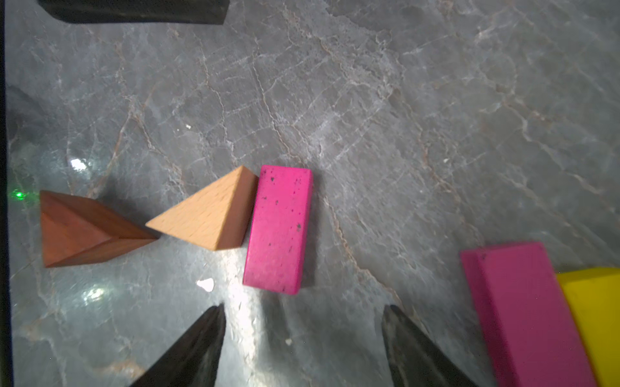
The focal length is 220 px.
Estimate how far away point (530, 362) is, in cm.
9.0
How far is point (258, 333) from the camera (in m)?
0.12
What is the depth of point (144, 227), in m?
0.14
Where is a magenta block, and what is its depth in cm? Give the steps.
Position in the image: (276, 249)
Endpoints: (252, 224), (306, 232)
Size in the image = √((306 - 252)² + (232 - 224)²) = 55 px
Physical size ≈ 2.9 cm
Depth = focal length × physical size / size in the image = 220 × 2.9 / 55 = 11.6 cm
